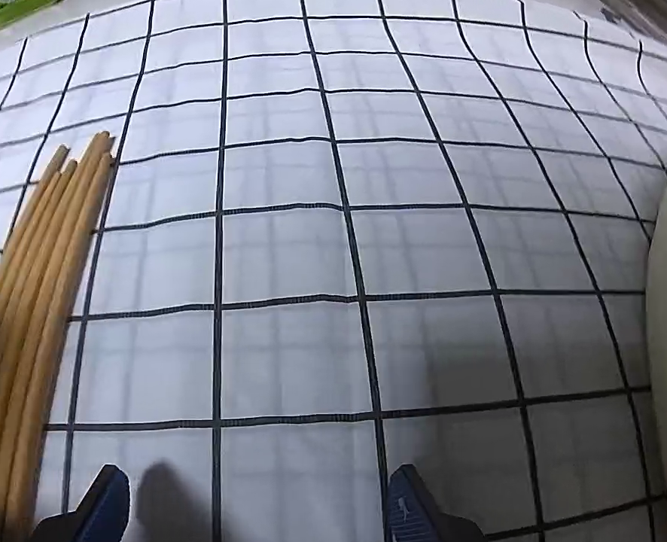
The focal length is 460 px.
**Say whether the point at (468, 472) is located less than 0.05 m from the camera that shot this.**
No.

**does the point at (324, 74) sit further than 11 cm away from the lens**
Yes.

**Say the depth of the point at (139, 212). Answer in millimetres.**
Approximately 167 mm.

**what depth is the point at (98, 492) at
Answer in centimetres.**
About 8.5 cm from the camera.

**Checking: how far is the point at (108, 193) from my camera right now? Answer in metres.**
0.173 m.

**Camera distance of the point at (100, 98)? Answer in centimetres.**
Somewhere near 21.4 cm.

